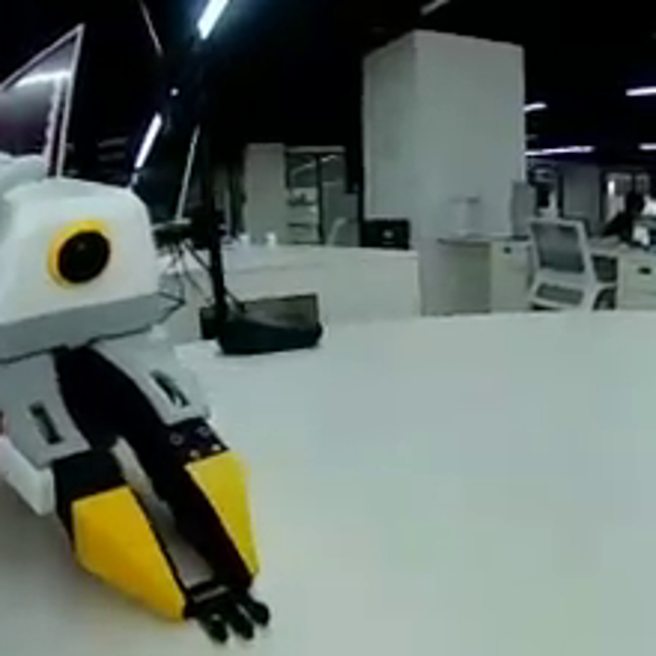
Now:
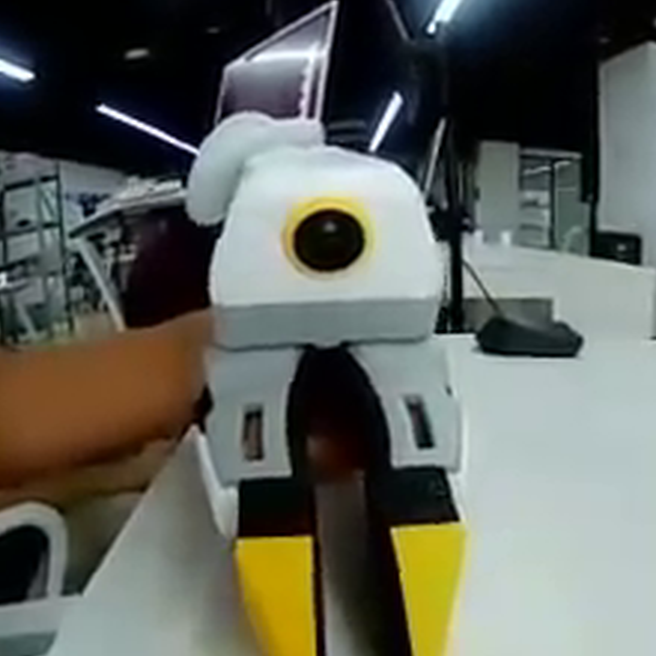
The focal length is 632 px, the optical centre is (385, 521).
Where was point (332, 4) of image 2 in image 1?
[78, 29]
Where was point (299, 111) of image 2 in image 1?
[44, 141]
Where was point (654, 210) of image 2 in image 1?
[420, 193]
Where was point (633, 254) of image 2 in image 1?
[401, 239]
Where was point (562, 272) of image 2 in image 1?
[325, 265]
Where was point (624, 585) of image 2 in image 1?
[338, 549]
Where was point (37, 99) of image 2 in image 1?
out of view
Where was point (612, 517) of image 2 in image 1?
[332, 489]
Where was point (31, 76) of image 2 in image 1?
out of view
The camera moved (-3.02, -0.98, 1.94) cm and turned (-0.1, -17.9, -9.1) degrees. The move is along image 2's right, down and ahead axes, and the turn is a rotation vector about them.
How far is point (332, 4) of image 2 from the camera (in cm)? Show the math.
Same point in image 1: (78, 29)
Lens distortion: too large to triangulate
Depth by eye: about 59.0 cm
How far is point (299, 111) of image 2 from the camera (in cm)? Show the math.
Same point in image 1: (44, 141)
Lens distortion: too large to triangulate
Depth by eye: about 67.7 cm
